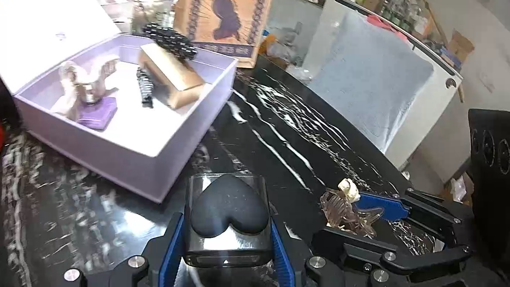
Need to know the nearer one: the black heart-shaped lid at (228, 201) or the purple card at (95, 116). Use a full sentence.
Comparing how far the black heart-shaped lid at (228, 201) and the purple card at (95, 116) are from the camera, the nearer is the black heart-shaped lid.
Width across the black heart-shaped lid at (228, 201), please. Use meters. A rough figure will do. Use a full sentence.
The black heart-shaped lid at (228, 201) measures 0.03 m across.
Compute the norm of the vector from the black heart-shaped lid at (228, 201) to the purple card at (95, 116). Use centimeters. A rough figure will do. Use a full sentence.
The actual distance between the black heart-shaped lid at (228, 201) and the purple card at (95, 116) is close to 21 cm.
